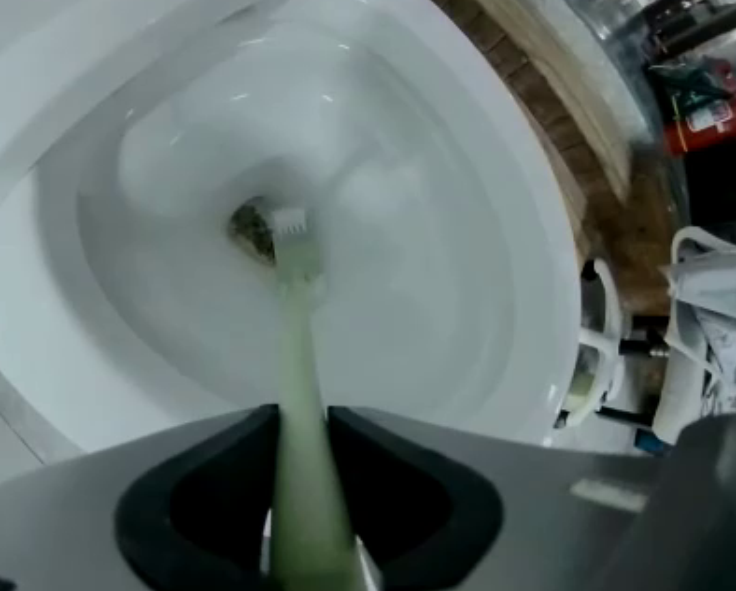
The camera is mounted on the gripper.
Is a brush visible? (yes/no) Yes.
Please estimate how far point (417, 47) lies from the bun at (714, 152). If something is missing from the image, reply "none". none
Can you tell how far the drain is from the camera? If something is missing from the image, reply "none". 14.0 in from the camera.
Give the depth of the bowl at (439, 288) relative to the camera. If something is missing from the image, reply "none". Around 11.8 in.
